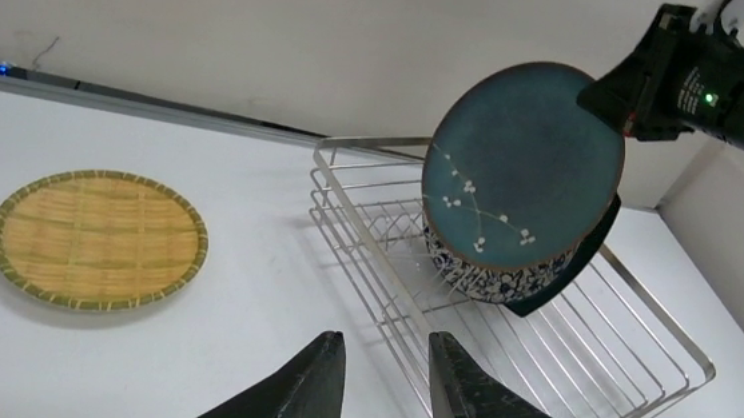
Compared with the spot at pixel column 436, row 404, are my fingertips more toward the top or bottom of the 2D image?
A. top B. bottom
A

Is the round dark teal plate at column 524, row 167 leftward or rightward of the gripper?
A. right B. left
A

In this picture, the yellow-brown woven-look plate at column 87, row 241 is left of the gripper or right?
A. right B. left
B

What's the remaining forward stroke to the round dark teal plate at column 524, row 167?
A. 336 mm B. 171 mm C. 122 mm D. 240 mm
A

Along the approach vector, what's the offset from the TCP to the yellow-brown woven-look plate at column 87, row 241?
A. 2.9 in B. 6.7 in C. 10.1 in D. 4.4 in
C

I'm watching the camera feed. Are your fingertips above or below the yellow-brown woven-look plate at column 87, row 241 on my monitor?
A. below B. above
A

